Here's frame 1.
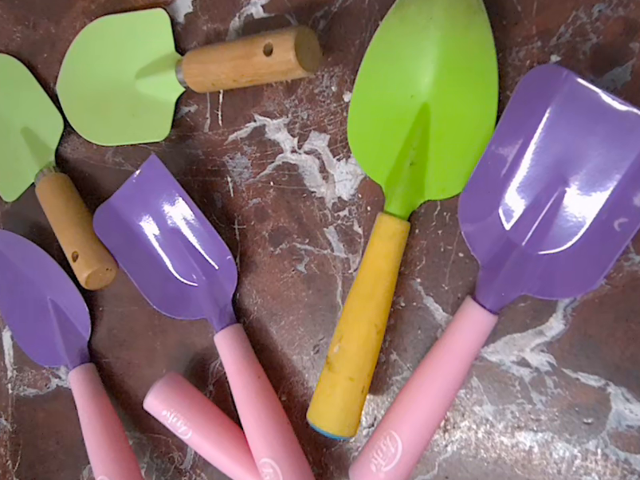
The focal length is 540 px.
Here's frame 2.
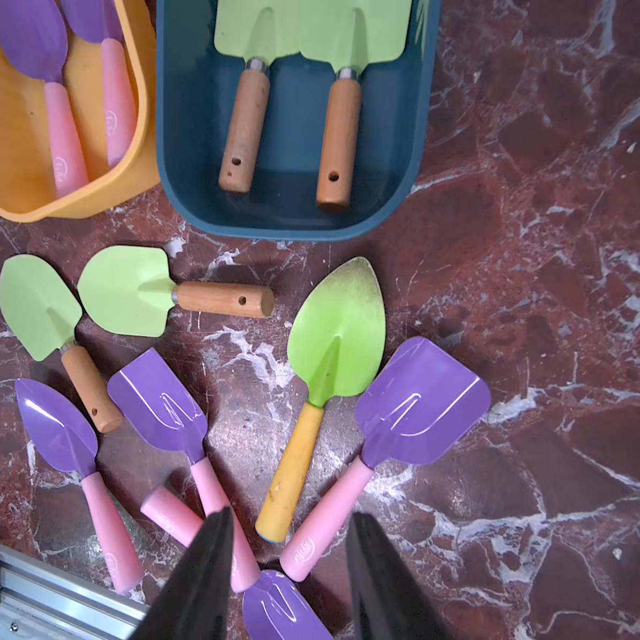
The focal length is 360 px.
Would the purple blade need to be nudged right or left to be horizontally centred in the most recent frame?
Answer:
left
